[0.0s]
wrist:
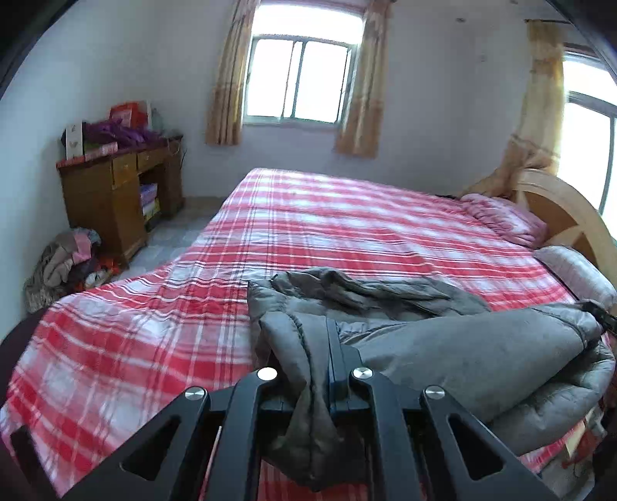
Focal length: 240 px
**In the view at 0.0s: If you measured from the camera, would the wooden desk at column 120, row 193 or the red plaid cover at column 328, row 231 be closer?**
the red plaid cover

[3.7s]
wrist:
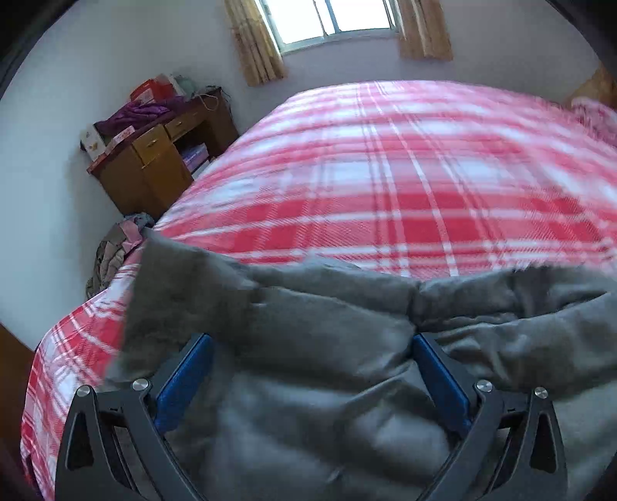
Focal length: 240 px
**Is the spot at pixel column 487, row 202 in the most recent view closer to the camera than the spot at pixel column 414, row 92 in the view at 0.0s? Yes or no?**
yes

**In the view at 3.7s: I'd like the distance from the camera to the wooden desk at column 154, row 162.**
1.061m

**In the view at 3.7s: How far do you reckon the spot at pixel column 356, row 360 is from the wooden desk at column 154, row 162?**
1.464m

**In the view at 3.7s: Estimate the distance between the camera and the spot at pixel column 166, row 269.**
0.131m

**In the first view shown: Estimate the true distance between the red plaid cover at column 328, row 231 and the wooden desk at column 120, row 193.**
1.311m

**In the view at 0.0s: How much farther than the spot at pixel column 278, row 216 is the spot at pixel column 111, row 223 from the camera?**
0.336m

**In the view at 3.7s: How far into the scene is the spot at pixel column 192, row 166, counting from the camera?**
1.424m

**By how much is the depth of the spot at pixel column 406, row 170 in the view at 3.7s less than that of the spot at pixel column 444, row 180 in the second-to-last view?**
1.935m

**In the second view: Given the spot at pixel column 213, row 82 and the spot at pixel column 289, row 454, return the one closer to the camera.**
the spot at pixel column 289, row 454

